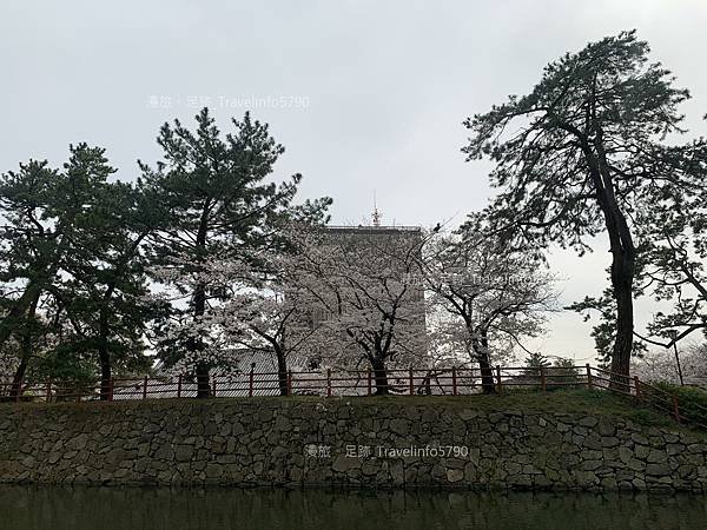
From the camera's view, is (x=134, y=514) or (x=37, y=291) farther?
(x=37, y=291)

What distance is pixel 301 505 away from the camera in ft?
35.3

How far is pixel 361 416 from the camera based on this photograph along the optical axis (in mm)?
14125

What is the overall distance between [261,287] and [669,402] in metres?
11.8

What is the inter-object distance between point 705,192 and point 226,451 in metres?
14.6

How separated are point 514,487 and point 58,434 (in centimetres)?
1306

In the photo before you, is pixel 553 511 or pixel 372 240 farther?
pixel 372 240

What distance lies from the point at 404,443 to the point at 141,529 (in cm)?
686

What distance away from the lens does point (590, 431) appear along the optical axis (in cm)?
1283

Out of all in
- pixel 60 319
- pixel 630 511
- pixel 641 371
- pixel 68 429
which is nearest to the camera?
pixel 630 511

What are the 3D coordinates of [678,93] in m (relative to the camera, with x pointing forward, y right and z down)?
(13.78, 8.56, -4.52)

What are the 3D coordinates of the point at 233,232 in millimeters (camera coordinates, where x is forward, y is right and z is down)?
(17516, -4007, -1086)

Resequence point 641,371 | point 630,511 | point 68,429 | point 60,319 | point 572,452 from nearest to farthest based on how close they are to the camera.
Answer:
point 630,511 < point 572,452 < point 68,429 < point 60,319 < point 641,371

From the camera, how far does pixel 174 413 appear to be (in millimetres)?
15195

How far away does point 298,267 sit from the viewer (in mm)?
16859

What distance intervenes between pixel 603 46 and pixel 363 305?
31.6ft

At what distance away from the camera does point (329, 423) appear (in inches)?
555

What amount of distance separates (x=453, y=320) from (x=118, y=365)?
1221 centimetres

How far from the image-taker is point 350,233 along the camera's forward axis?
62.6 ft

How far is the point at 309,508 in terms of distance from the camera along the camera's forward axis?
34.4ft

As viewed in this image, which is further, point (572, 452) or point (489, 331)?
point (489, 331)

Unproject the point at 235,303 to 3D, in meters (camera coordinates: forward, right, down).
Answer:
(16.09, -3.65, 1.18)

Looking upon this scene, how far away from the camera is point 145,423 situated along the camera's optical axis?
15180 millimetres
